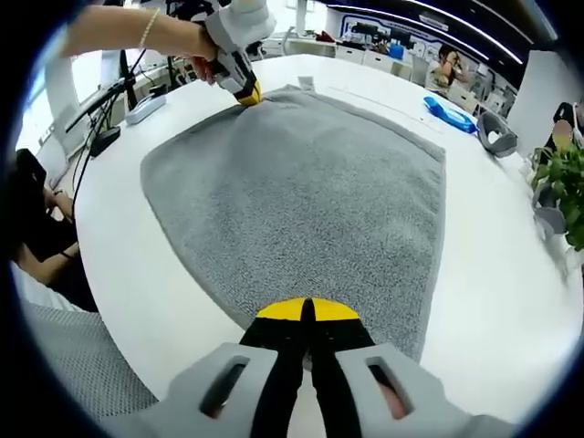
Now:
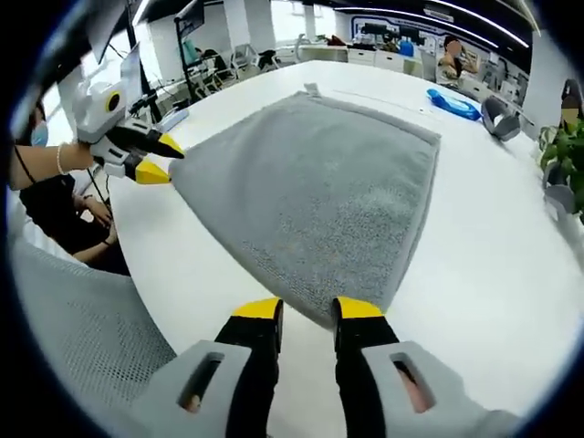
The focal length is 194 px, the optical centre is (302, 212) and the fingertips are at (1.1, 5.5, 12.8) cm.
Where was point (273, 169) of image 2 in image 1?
[267, 178]
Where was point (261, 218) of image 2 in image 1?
[256, 248]
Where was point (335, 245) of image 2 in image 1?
[355, 295]
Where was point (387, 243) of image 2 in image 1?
[410, 288]
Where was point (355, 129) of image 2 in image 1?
[358, 134]
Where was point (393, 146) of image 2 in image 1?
[401, 160]
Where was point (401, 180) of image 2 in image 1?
[418, 206]
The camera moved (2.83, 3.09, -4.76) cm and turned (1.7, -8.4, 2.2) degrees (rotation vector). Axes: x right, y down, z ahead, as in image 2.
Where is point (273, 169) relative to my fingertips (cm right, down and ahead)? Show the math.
In image 1: (267, 178)
Lens distortion: small
Corrected for the turn = (267, 178) rotated by (-1.7, 8.4, -2.2) degrees = (295, 185)
Shift in x = 295 - 273 = 22 px
Pixels from centre = 295 - 302 = -7 px
Depth = (focal length · move right - pixels from centre · move ahead) / shift = (194 · 2.83 - (-7) · (-4.76)) / 22 = (549.02 - 33.32) / 22 = 515.7 / 22 = 23.4 cm
Right of the camera ≈ -3.6 cm
Down from the camera ≈ -5.4 cm
From the fingertips = (right, down, depth) - fingertips = (-3.6, -5.4, 23.4) - (1.1, 5.5, 12.8) = (-4.7, -10.9, 10.6) cm
Would closing now pinch that exact spot? no
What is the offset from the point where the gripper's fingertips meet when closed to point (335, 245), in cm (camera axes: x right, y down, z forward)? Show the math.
In image 1: (355, 295)
Lens distortion: too large to triangulate
Depth ≈ 16.5 cm
Right of the camera = (x - centre x) · depth / focal length = (335 - 302) · 16.5 / 194 = 2.8 cm
Down from the camera = (y - centre y) · depth / focal length = (245 - 212) · 16.5 / 194 = 2.8 cm
From the fingertips = (right, down, depth) - fingertips = (2.8, 2.8, 16.5) - (1.1, 5.5, 12.8) = (1.7, -2.7, 3.7) cm
Would closing now pinch that exact spot? no
